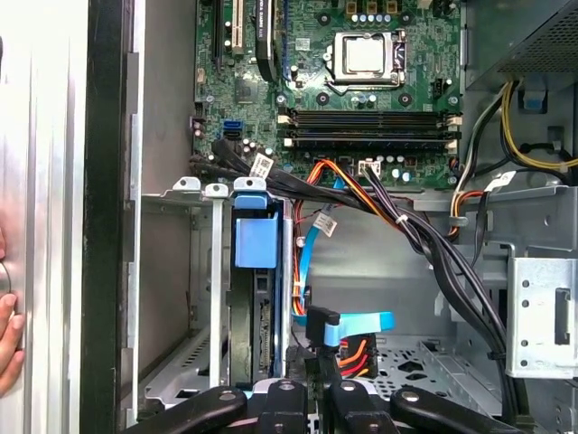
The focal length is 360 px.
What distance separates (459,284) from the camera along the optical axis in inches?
8.81

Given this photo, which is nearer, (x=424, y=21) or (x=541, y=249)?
(x=541, y=249)

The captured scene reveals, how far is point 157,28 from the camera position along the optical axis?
24.2 cm

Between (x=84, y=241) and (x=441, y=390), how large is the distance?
0.811ft

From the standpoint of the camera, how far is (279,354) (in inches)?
7.87

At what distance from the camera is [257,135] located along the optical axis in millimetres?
330

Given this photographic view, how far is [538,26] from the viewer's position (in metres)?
0.23

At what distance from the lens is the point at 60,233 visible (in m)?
0.36

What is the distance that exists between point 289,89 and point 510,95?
0.633 feet

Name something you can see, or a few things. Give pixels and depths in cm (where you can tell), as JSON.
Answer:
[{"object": "flat blue cable", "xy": [361, 325]}, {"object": "disk", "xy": [262, 335], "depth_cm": 19.6}]

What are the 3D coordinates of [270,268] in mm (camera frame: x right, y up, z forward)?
(-10, -25, 191)

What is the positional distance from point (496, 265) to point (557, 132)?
13.6 cm

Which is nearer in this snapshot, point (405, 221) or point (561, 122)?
point (405, 221)

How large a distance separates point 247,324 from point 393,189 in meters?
0.20

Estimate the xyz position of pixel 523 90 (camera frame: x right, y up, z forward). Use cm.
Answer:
(21.7, 12.1, 32.7)

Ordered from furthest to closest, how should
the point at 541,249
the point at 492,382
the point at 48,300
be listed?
the point at 48,300
the point at 492,382
the point at 541,249

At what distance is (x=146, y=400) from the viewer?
190 millimetres

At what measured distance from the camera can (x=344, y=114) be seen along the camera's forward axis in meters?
0.32
